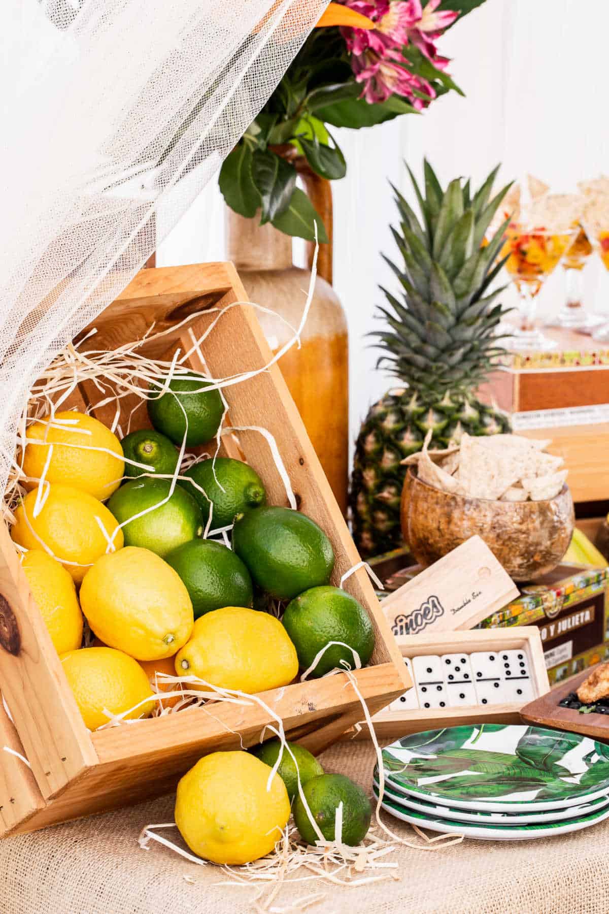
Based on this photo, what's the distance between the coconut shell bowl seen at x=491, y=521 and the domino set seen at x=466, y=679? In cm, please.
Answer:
about 15.9 cm
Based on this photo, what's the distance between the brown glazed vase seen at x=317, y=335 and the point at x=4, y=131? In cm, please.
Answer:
about 47.3 cm
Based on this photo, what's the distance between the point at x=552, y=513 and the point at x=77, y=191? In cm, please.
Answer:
about 49.6 cm
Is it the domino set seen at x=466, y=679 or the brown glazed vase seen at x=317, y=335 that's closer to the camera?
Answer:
the domino set
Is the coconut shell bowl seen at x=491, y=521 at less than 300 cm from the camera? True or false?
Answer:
true
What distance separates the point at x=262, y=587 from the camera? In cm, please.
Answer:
about 94.8 cm
